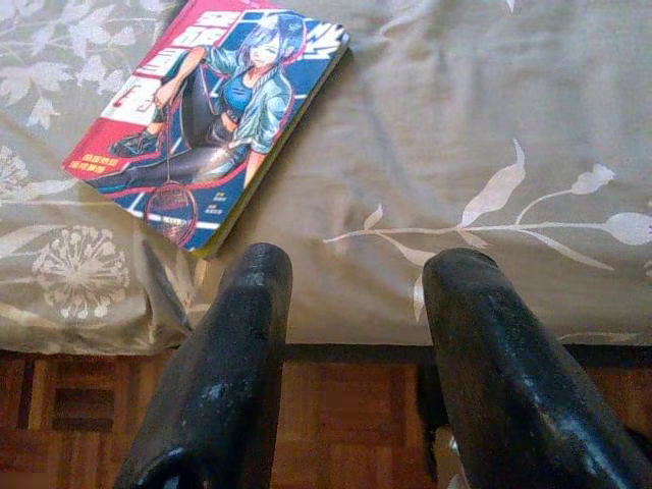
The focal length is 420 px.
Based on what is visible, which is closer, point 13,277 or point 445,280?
point 445,280

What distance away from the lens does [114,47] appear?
11.57 inches

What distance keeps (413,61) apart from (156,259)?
0.21 metres

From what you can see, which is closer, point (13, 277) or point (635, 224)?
point (635, 224)

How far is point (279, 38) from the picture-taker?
0.27 metres

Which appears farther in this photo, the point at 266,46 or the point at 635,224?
the point at 266,46

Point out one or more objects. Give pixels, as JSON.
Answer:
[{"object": "wooden floor", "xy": [336, 429]}]

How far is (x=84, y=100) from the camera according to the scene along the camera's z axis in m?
0.29

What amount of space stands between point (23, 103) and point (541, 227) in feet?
1.18

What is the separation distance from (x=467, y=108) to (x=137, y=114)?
212mm

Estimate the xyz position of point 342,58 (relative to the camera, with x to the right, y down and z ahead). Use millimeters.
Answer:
(10, -121, 264)

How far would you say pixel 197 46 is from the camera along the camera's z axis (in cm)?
27.6

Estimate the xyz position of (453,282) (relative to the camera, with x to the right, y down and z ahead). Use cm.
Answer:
(2.7, 0.8, 8.6)

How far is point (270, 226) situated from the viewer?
252mm

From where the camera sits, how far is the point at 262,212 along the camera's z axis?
254 millimetres

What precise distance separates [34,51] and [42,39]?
1.1 centimetres

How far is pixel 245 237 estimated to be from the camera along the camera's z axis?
25.3 centimetres

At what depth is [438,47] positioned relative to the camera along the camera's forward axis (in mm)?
254
